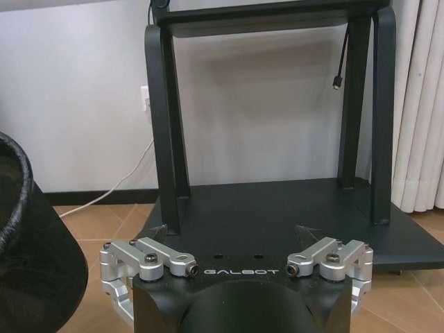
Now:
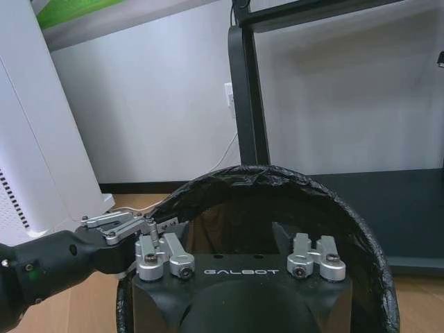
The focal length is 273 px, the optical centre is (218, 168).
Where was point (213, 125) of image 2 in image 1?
[127, 130]
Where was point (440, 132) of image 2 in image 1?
[334, 146]
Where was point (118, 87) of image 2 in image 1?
[8, 78]
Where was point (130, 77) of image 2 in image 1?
[24, 68]
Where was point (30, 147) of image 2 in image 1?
out of view
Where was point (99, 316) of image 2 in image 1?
out of view
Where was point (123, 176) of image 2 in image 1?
hidden
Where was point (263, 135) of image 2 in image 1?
[181, 143]
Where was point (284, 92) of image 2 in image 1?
[202, 101]
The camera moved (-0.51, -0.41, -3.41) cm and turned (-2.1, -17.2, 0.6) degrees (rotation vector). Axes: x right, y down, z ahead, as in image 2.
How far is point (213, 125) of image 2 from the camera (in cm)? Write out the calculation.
Match in image 1: (127, 130)
Lens distortion: small
With the camera's turn undone = (127, 130) rotated by (2.1, 17.2, -0.6) degrees = (211, 122)
Parallax in y = 122 - 125 = -3 px, too small to triangulate
Depth by eye ≈ 103.8 cm
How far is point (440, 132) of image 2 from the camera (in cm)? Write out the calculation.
Match in image 1: (334, 146)
Lens distortion: small
With the camera's turn undone = (334, 146) rotated by (2.1, 17.2, -0.6) degrees = (449, 128)
Parallax in x = 449 - 440 = 9 px, too small to triangulate
Depth by eye ≈ 79.9 cm
